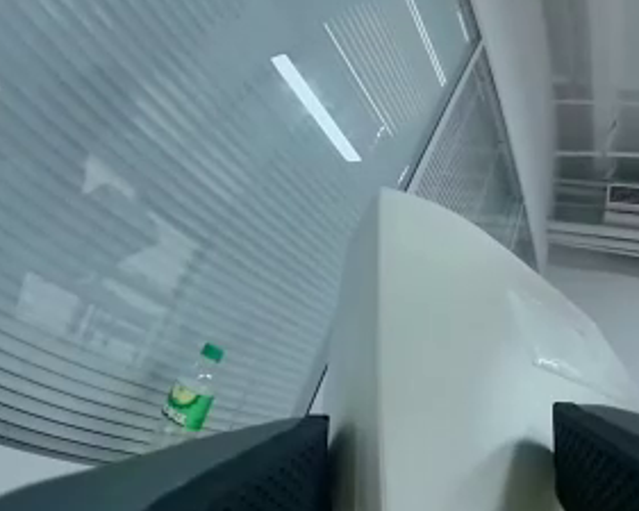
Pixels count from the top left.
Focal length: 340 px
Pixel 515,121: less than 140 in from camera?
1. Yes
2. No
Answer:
1.
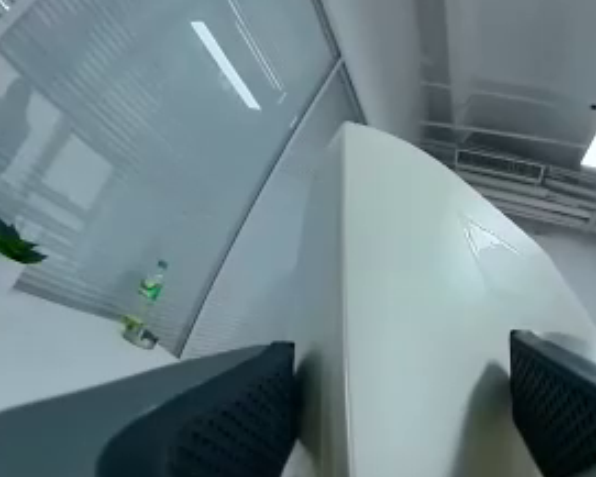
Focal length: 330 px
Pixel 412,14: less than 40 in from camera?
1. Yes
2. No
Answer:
2.
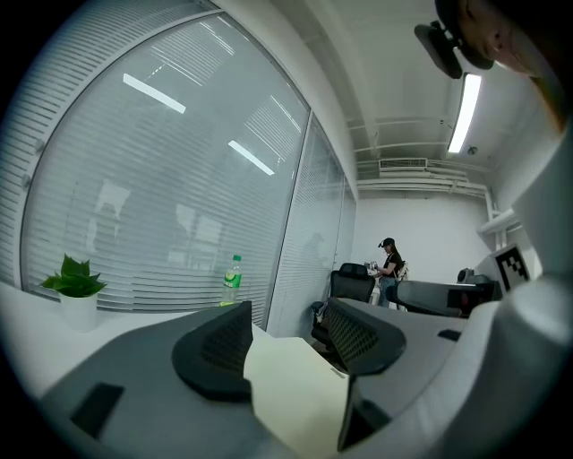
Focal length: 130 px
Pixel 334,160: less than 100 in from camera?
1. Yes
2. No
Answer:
1.
